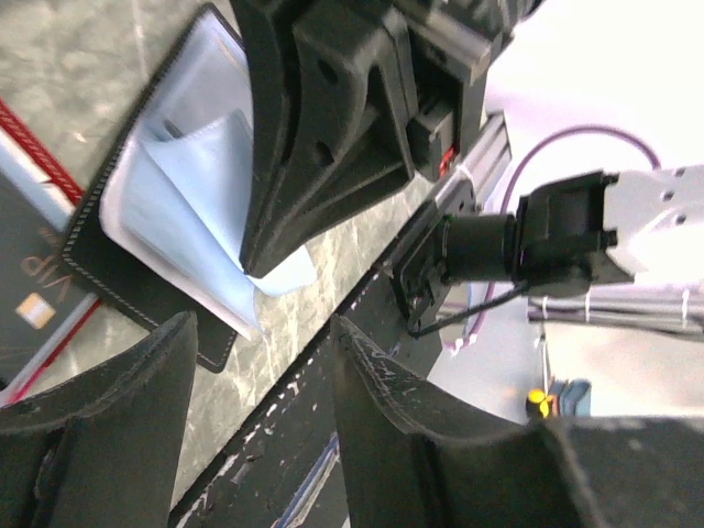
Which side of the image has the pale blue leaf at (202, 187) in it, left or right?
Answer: Left.
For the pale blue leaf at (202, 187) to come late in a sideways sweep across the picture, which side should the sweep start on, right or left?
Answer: Right.
